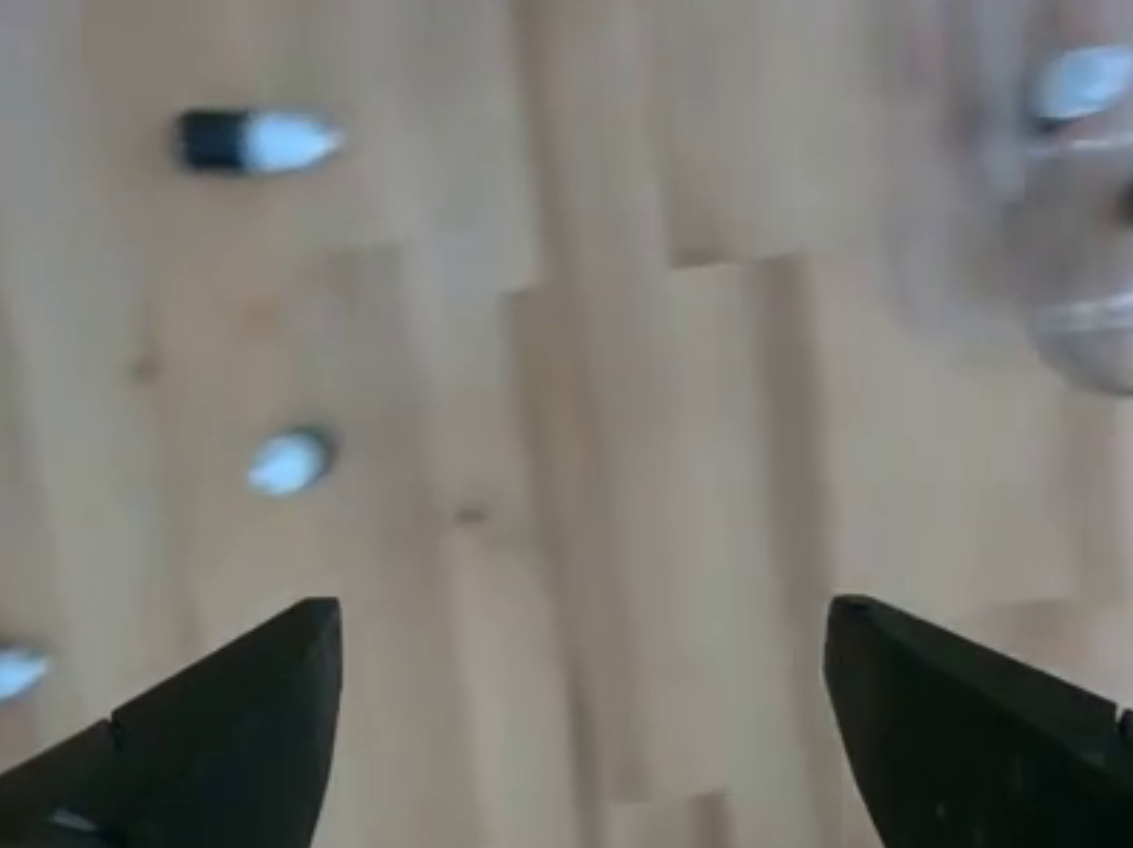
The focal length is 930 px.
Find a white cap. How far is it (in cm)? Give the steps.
Location: (1088, 75)
Edge pixels: (1075, 48), (1097, 113)
Size in the image = sqrt((1097 - 1075)**2 + (113 - 48)**2) = 69 px
Actual size ~ 1.9 cm
Depth = focal length * actual size / size in the image = 930 * 1.9 / 69 = 25.6 cm
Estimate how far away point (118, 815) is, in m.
0.061
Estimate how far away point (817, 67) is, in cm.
29.5
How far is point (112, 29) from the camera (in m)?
0.295
